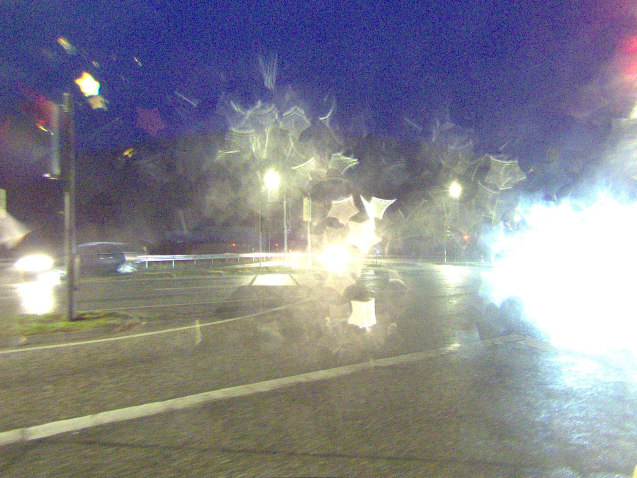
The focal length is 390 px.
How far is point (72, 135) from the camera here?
642cm

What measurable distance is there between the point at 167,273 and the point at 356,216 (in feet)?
45.9

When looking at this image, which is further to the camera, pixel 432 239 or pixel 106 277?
pixel 432 239

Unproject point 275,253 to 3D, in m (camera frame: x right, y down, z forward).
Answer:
(-4.95, 1.59, 45.32)

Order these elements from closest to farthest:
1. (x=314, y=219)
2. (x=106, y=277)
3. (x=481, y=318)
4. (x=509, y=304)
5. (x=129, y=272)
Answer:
(x=481, y=318) → (x=509, y=304) → (x=106, y=277) → (x=129, y=272) → (x=314, y=219)

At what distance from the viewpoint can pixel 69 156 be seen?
6510 millimetres

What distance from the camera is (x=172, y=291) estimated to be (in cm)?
1025

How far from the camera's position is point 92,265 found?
15465mm

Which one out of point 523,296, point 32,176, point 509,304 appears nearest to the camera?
point 32,176

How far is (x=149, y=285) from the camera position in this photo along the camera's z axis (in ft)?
37.0

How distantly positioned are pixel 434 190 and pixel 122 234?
2556cm

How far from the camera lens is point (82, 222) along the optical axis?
2514 cm

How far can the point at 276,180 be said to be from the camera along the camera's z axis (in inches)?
788

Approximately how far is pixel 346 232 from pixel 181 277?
14.2 m

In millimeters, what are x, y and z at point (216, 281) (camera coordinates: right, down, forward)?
(-3251, 1316, 12449)

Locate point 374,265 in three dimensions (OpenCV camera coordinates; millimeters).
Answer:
(3650, 1657, 25689)

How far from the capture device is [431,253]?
3537 cm

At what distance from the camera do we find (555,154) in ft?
69.5

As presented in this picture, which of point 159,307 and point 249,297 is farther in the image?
point 249,297

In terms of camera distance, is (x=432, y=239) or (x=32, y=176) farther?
(x=432, y=239)

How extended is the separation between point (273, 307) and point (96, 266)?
35.3 ft

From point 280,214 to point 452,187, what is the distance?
20426mm

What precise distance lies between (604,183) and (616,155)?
1.22 m
